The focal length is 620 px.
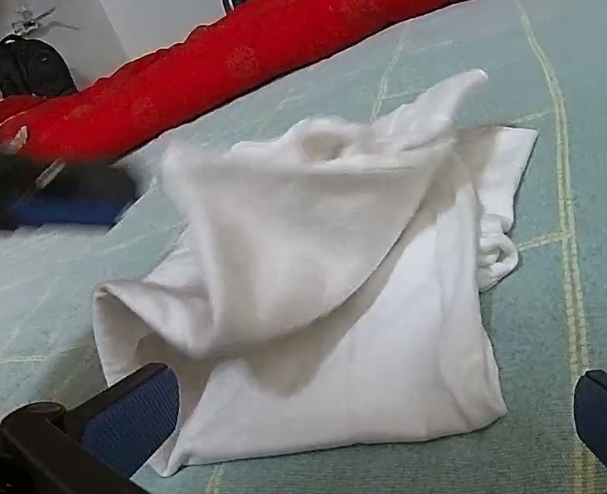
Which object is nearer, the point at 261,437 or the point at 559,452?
the point at 559,452

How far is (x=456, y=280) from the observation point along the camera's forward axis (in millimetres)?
253

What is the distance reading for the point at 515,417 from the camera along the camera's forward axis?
20.0 cm

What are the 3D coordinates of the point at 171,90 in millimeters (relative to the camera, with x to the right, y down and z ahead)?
(-215, -247, 946)

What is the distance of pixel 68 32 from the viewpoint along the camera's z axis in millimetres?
2442

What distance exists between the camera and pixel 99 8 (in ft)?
8.74

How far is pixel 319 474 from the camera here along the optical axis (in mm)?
222

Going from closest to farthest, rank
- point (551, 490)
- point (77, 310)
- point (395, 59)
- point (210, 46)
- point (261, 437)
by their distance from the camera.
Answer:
point (551, 490) → point (261, 437) → point (77, 310) → point (395, 59) → point (210, 46)

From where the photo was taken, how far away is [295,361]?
0.26 m

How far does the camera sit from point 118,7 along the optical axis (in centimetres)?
269.3

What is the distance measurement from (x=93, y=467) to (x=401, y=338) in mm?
182

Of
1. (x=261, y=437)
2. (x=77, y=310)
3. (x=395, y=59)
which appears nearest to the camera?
(x=261, y=437)

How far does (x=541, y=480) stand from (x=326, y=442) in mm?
87

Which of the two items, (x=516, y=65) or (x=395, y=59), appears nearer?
(x=516, y=65)

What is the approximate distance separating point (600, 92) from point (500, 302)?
205 mm

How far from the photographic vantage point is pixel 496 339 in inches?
9.35

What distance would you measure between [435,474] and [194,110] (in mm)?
827

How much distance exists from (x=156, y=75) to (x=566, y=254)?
33.53 inches

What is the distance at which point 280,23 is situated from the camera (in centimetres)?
86.9

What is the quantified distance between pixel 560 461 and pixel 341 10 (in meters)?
0.77

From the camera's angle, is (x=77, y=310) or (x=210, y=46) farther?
(x=210, y=46)

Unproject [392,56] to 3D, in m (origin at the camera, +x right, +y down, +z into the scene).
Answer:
(0.100, -0.220, 0.683)

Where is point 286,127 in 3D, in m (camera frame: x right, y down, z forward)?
(-0.019, -0.124, 0.633)
